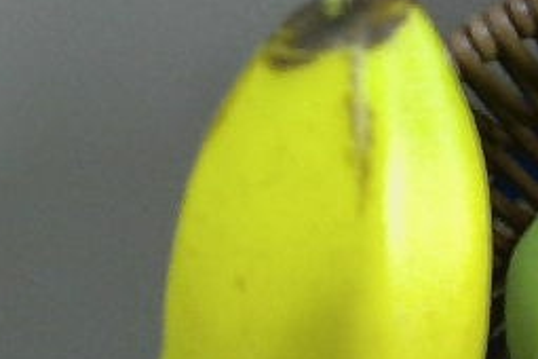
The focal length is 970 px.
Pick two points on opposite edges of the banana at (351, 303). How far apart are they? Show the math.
Physical size ≈ 3.8 cm
Edges: (168, 293), (486, 312)
Size in pixels = √((486 − 168)² + (312 − 293)²) = 319 px
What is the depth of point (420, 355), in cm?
10.3
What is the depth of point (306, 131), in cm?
10.7
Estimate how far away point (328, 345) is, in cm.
10.4
